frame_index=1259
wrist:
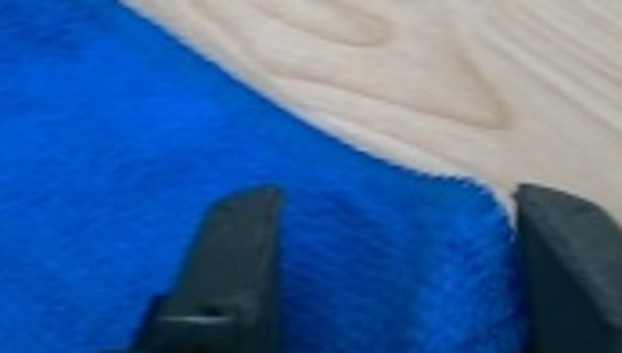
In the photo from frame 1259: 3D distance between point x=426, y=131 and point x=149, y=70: 0.044 meters
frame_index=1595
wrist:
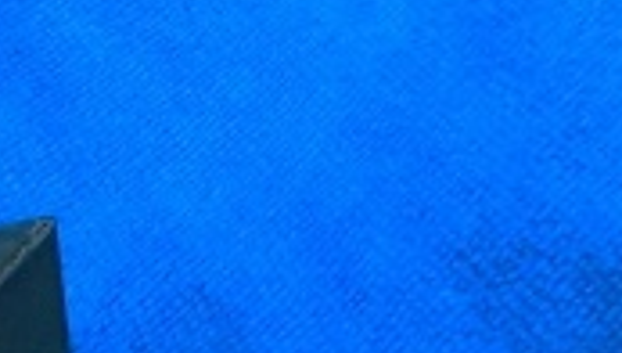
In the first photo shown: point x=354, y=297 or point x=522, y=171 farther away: point x=522, y=171
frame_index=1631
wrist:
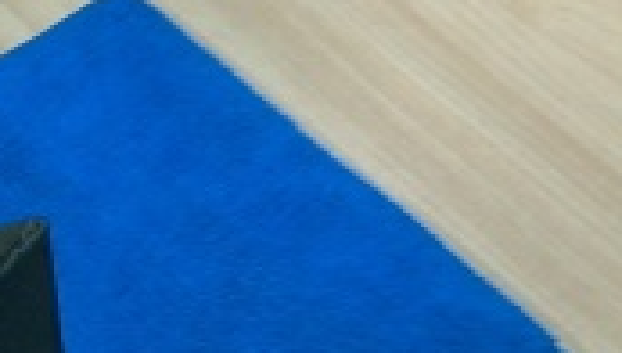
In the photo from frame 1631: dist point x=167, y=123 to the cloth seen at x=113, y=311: 0.044 meters
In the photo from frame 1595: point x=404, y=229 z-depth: 0.111 meters
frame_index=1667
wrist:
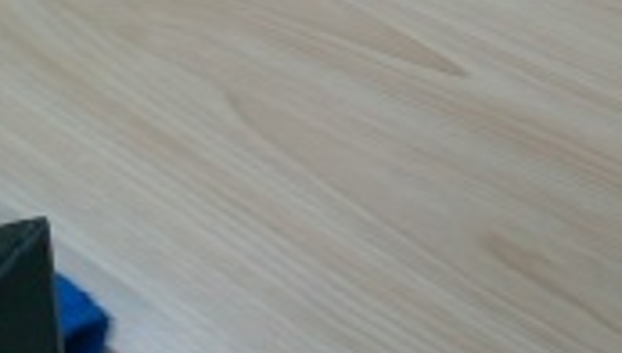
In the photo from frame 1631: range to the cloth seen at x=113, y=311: 0.149 meters
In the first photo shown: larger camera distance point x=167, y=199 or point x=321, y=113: point x=321, y=113
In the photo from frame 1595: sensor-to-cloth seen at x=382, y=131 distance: 0.119 meters
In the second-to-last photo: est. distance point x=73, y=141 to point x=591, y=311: 0.121 meters
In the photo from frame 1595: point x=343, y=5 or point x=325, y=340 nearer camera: point x=325, y=340
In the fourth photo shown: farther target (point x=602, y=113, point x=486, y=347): point x=602, y=113
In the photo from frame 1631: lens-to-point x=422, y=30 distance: 0.223 meters
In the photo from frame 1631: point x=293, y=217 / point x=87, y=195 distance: 0.043 meters
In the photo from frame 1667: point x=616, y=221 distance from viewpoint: 0.219 meters
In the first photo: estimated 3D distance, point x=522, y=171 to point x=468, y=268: 0.037 meters
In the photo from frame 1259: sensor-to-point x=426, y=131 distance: 0.125 meters
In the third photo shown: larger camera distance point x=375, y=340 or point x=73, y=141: point x=73, y=141
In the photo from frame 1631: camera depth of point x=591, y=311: 0.176 meters
